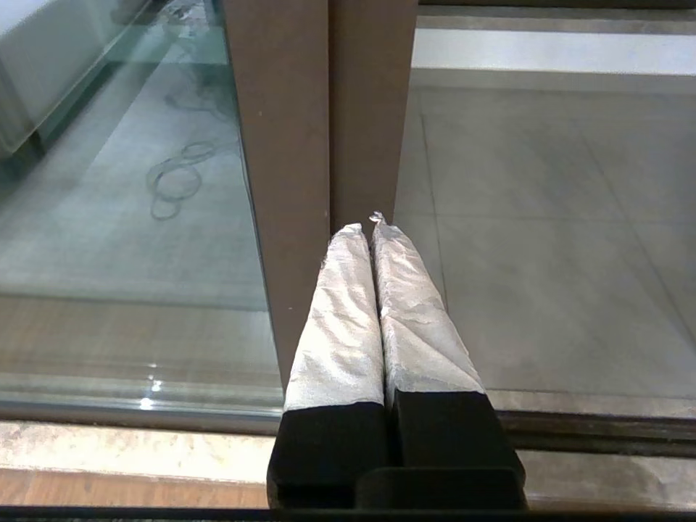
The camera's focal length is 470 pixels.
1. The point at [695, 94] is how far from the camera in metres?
1.97
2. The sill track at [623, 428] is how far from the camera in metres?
1.08
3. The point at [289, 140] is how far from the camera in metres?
0.44
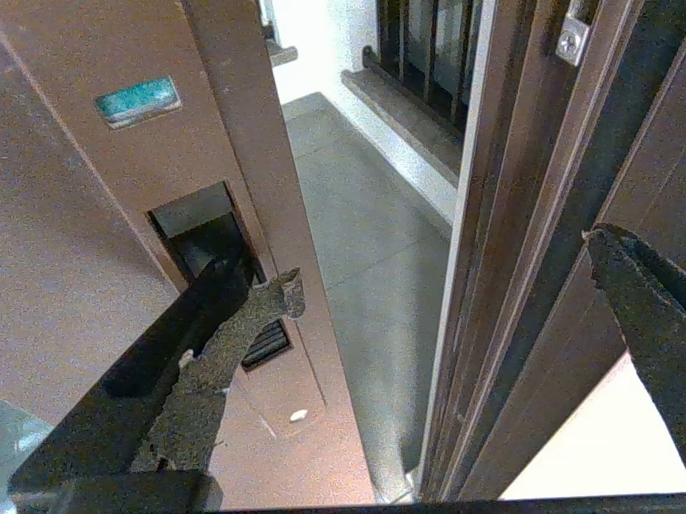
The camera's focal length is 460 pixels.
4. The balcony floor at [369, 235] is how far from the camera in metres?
1.50
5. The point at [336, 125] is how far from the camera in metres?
1.81
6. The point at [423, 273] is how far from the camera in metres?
1.40
